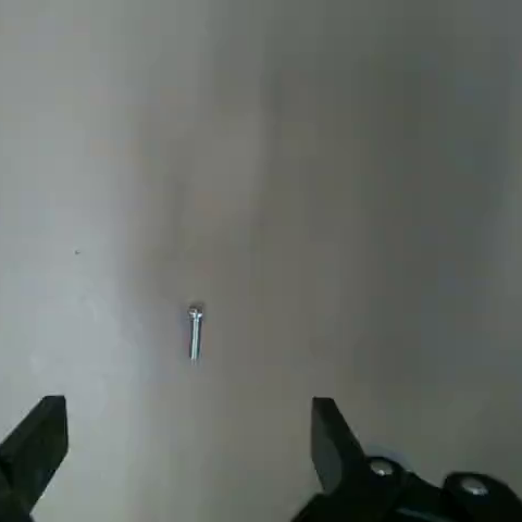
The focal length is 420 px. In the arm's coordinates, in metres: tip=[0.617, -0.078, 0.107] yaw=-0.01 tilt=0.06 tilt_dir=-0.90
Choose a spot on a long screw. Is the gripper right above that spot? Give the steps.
Long screw: at (194, 332)
Where the gripper would land: (197, 318)
Gap right in the picture ≈ -0.003 m
Gap up in the picture ≈ -0.009 m
Picture right, in the arm's axes = (cos(yaw), sin(yaw)) = (cos(-0.01), sin(-0.01)) = (1.000, -0.010)
Picture up, in the arm's axes = (-sin(yaw), cos(yaw)) = (0.010, 1.000)
Move = gap right * picture right + gap up * picture up = -0.003 * (1.000, -0.010) + (-0.009) * (0.010, 1.000) = (-0.003, -0.009) m
Goal = tip + move = (0.617, -0.078) + (-0.003, -0.009) = (0.614, -0.087) m
Length of the move = sqrt((-0.003)^2 + (-0.009)^2) = 0.009 m
Lined up (within 0.02 m)? 0.009 < 0.02, so yes
